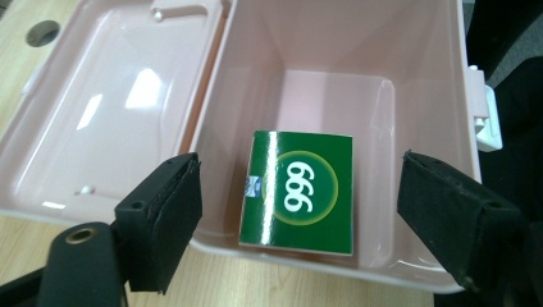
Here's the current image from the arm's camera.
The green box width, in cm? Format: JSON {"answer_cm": 7.2}
